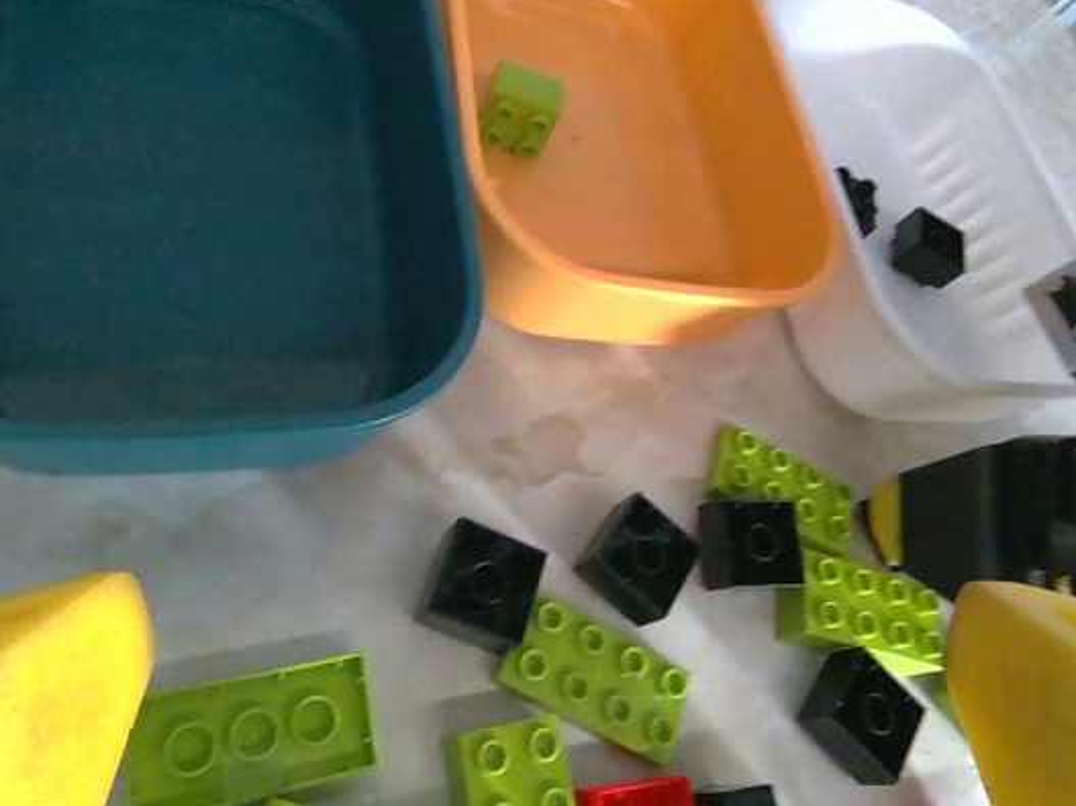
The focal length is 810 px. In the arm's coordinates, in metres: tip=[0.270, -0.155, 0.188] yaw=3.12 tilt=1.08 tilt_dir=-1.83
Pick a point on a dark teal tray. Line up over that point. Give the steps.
Dark teal tray: at (190, 254)
Spot straight below the gripper: (304, 744)
Gap right in the image ≈ -0.064 m
Gap up in the image ≈ 0.154 m
Image right, in the arm's axes = (cos(yaw), sin(yaw)) = (cos(3.12), sin(3.12)) = (-1.000, 0.022)
Image up, in the arm's axes = (-sin(yaw), cos(yaw)) = (-0.022, -1.000)
Move = gap right · image right + gap up · image up = -0.064 · (-1.000, 0.022) + 0.154 · (-0.022, -1.000) = (0.061, -0.155) m
New position = tip + move = (0.270, -0.155) + (0.061, -0.155) = (0.331, -0.310) m
Length of the move = √(0.061² + (-0.155)²) = 0.167 m
Lined up already (within 0.02 m)? 0.167 ≥ 0.02, so no
